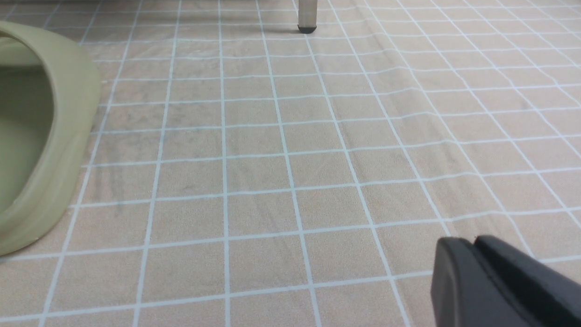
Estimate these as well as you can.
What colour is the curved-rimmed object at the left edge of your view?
Dull green
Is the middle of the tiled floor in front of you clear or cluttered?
The middle of the floor is clear.
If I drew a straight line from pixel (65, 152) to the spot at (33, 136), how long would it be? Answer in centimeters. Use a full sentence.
Measured point to point, pixel (65, 152) and the spot at (33, 136) are 4.7 cm apart.
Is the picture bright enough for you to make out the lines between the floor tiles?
Yes, the lighting is good enough to see the tile lines clearly.
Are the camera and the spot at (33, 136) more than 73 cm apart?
No.
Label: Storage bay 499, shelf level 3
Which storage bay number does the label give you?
Bay 499
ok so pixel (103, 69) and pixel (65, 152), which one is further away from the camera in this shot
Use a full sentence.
As for pixel (103, 69) and pixel (65, 152), the farther away is pixel (103, 69).
